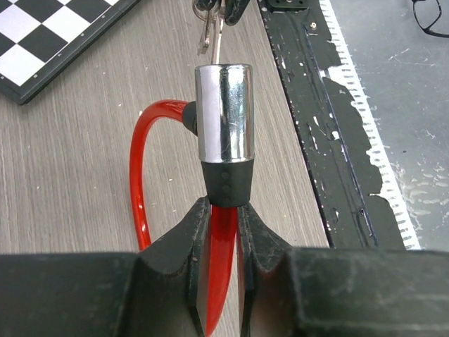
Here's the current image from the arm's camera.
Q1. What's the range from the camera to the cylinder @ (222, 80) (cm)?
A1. ~11.5 cm.

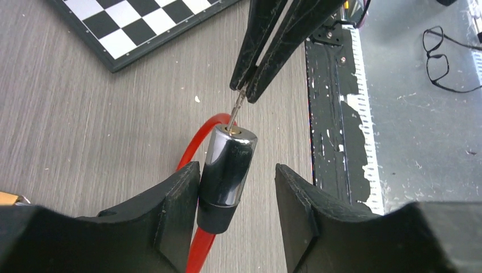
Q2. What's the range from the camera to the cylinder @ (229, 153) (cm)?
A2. ~12.1 cm.

